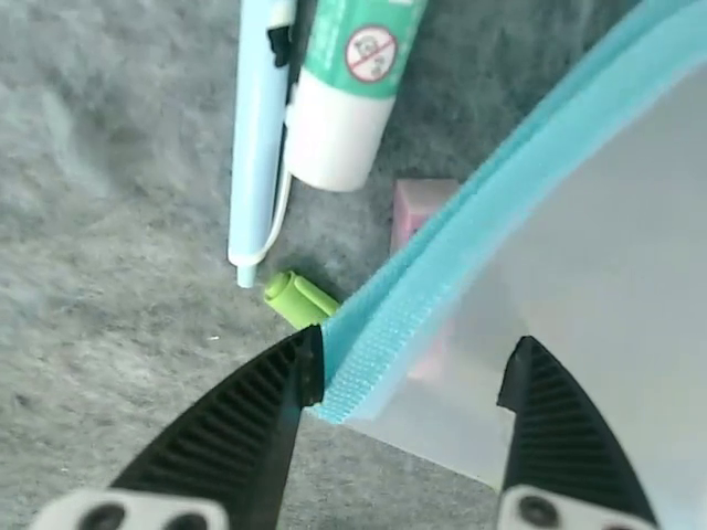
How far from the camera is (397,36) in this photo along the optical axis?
0.090 m

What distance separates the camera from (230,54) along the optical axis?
107 mm

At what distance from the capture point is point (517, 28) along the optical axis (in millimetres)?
102

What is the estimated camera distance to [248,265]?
0.134 m

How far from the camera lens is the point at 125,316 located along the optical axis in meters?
0.154

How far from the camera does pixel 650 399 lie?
0.167 metres

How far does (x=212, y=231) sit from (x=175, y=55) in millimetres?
44

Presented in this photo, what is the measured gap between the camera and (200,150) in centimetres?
12.0

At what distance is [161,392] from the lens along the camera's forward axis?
0.175 meters

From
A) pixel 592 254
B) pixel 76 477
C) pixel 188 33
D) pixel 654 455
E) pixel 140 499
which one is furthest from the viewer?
pixel 76 477

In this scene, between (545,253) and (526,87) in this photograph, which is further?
(545,253)

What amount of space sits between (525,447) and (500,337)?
65 mm

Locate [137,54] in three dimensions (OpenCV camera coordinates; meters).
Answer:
(-0.049, -0.045, 0.107)

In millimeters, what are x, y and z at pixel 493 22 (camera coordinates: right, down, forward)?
(26, -49, 101)

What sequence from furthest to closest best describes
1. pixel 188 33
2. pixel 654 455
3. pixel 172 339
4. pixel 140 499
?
1. pixel 654 455
2. pixel 172 339
3. pixel 188 33
4. pixel 140 499

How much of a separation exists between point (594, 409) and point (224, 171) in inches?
3.86

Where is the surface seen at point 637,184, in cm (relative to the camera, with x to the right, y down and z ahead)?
(6.6, -1.9, 12.0)

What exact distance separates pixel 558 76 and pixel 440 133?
0.027 m

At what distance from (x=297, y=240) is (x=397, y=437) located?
92 mm

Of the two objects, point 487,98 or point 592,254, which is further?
point 592,254

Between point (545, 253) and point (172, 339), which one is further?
point (172, 339)

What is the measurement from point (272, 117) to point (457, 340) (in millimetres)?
86

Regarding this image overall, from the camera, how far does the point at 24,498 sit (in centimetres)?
22.7
